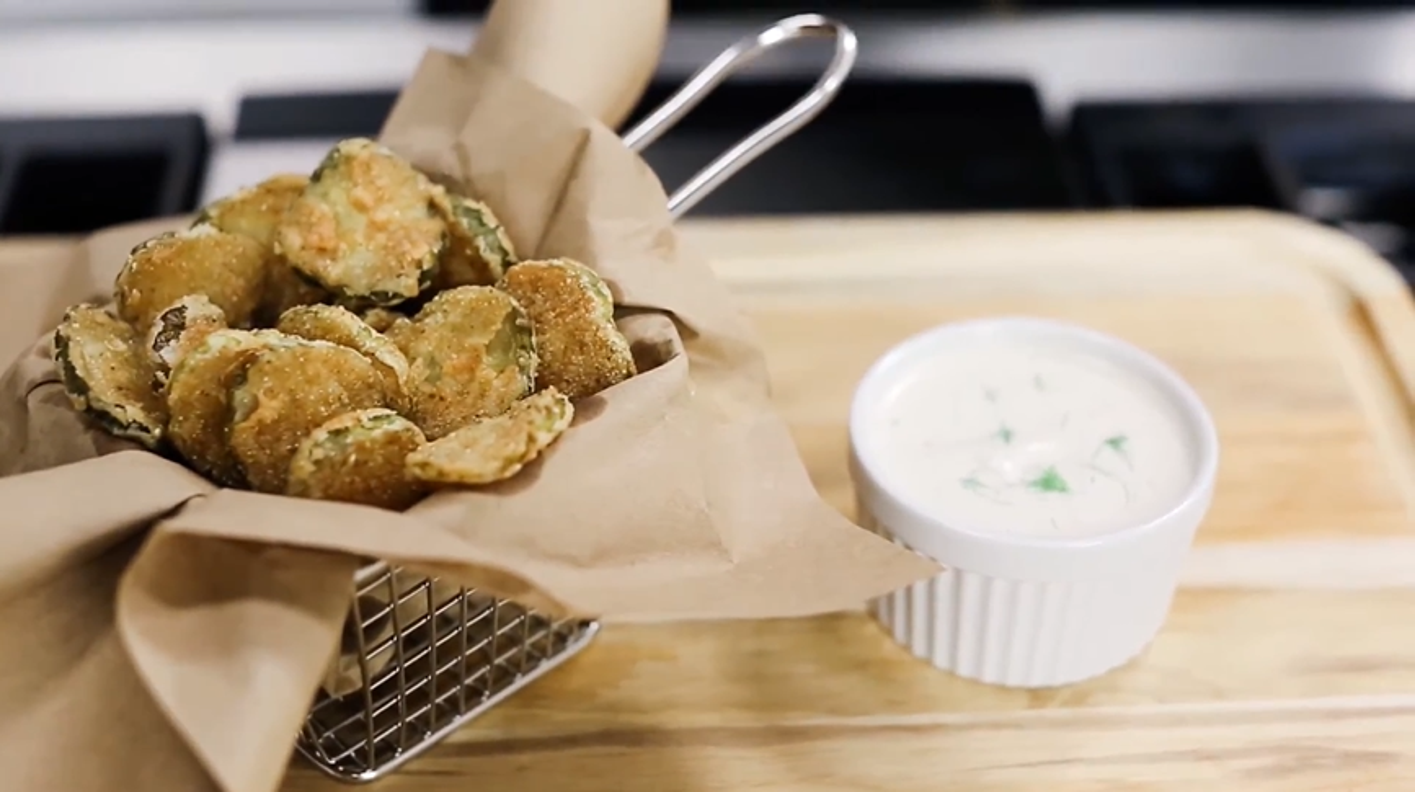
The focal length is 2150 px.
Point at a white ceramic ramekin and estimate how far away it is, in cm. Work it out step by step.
Pixel: (1030, 575)
Edges: (926, 333), (1095, 673)
Span in pixels = √((1095 - 926)² + (673 - 333)²) = 380 px
Real span ≈ 8.0 cm
Distance = focal length · real span / span in pixels = 2150 · 8.0 / 380 = 45.3 cm
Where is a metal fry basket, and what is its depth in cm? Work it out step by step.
Pixel: (465, 629)
Edges: (354, 779), (811, 15)
Span in pixels = √((811 - 354)² + (779 - 15)²) = 890 px
Real span ≈ 18.5 cm
Distance = focal length · real span / span in pixels = 2150 · 18.5 / 890 = 44.7 cm
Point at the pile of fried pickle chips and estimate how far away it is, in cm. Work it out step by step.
Pixel: (343, 340)
Edges: (54, 340), (622, 335)
Span in pixels = √((622 - 54)² + (340 - 335)²) = 568 px
Real span ≈ 11.1 cm
Distance = focal length · real span / span in pixels = 2150 · 11.1 / 568 = 42.0 cm
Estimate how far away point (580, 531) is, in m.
0.392
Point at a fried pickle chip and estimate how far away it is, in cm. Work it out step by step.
Pixel: (366, 226)
Edges: (310, 183), (433, 276)
Span in pixels = √((433 - 310)² + (276 - 183)²) = 154 px
Real span ≈ 3.1 cm
Distance = focal length · real span / span in pixels = 2150 · 3.1 / 154 = 43.3 cm
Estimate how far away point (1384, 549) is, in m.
0.498
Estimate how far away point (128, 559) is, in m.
0.382
